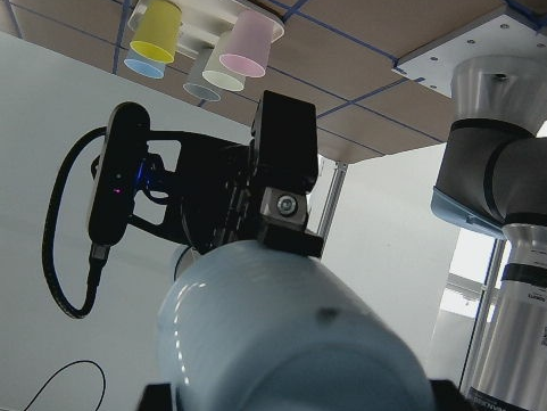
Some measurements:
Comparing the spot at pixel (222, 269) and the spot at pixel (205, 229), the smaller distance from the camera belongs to the spot at pixel (222, 269).
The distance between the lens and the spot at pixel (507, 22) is 65.9 centimetres.
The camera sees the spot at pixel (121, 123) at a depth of 29.9 centimetres.
